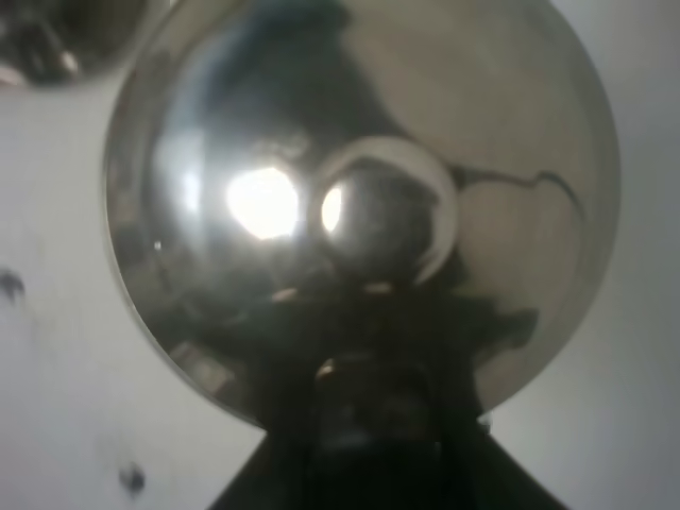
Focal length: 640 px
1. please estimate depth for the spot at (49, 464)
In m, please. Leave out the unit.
0.255
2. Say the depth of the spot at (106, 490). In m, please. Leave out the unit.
0.260
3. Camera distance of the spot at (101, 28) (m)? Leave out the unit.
0.240
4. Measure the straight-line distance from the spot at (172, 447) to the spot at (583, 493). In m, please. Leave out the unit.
0.191
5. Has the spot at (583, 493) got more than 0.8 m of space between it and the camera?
No.
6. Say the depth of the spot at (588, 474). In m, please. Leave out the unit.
0.305
